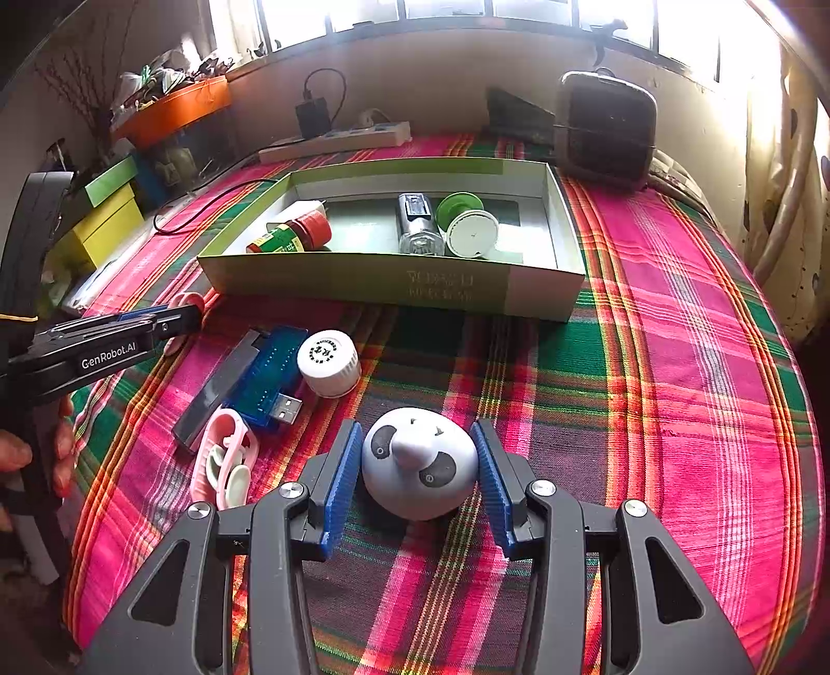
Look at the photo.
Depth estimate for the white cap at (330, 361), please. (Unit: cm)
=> Roughly 13.5 cm from the viewpoint.
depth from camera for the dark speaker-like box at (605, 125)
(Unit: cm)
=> 22.8 cm, roughly.
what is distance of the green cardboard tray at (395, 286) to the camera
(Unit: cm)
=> Roughly 16.8 cm from the viewpoint.
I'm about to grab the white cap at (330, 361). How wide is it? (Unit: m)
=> It measures about 0.026 m.
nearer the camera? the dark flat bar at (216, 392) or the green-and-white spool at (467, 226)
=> The dark flat bar, it seems.
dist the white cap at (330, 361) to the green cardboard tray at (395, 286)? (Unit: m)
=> Approximately 0.057 m.
